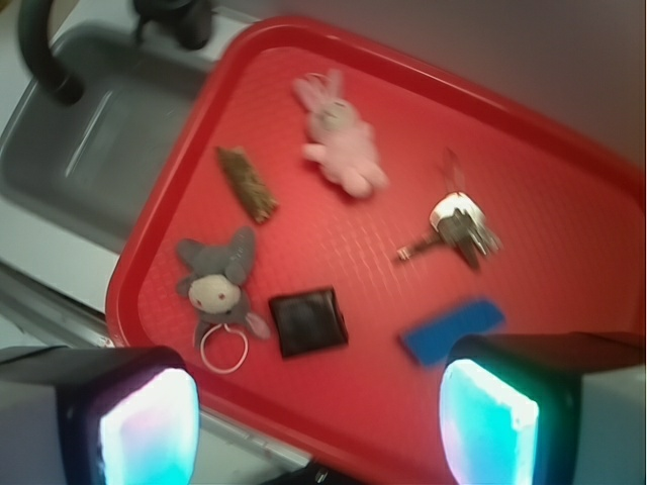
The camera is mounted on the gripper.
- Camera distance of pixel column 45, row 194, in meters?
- About 0.280 meters.
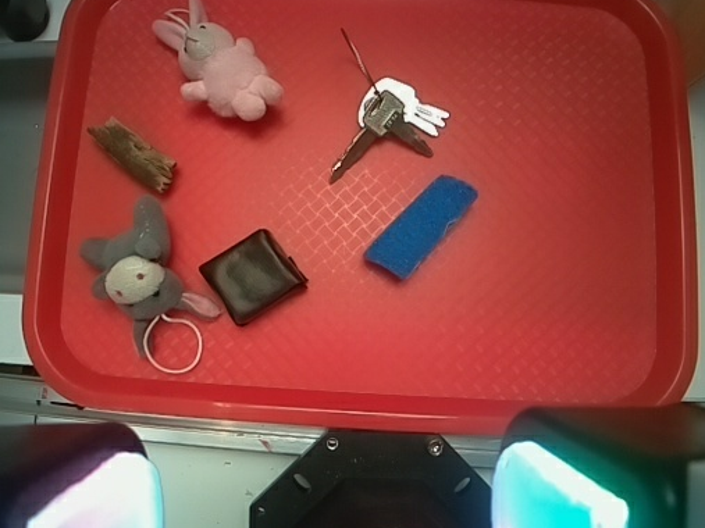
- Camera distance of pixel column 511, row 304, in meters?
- About 0.292 meters.
